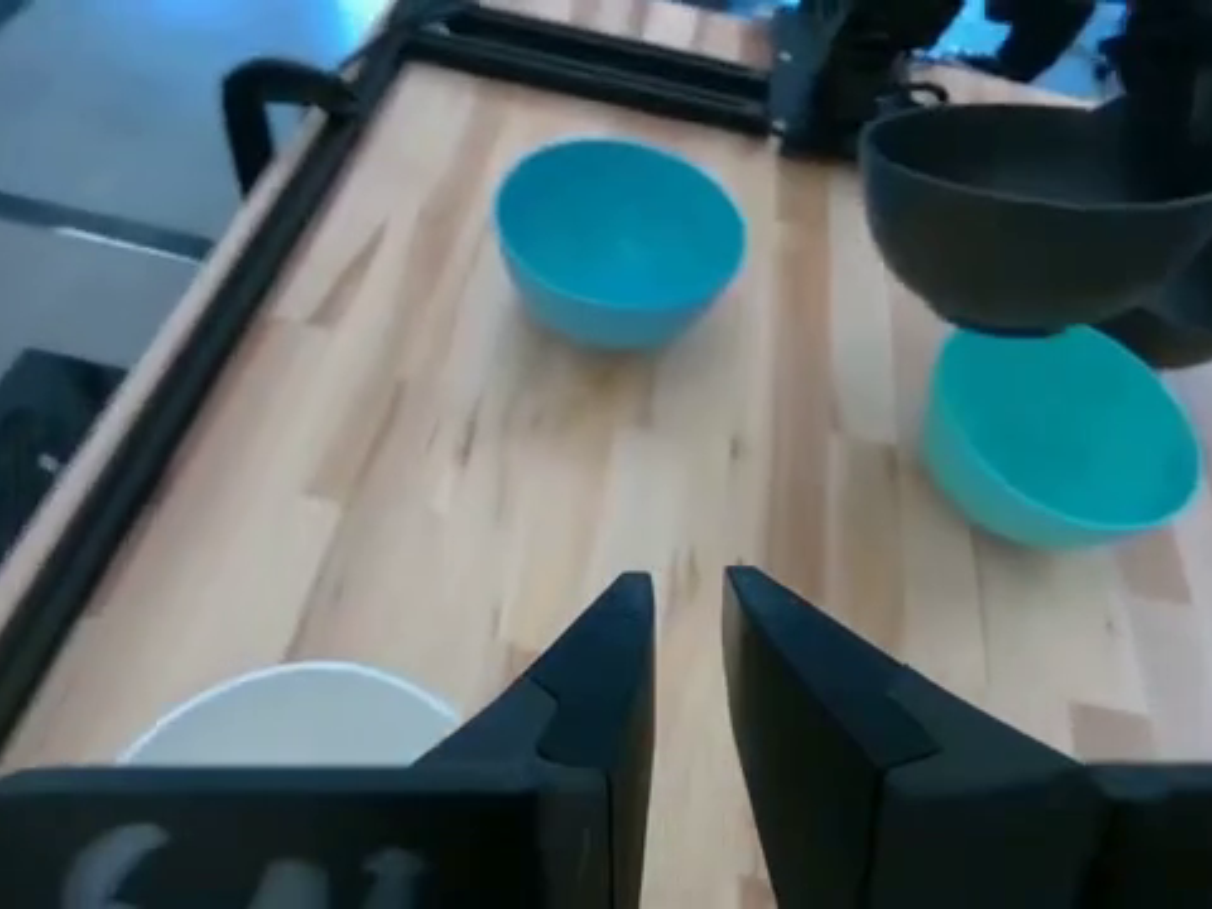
Before the grasp: does the blue bowl at x=619, y=228 fit within a 11 centimetres grip aperture? Yes or no? Answer: No.
Tell me which of the black bowl at x=1041, y=213 and the blue bowl at x=619, y=228 is more distant from the lens. Answer: The blue bowl.
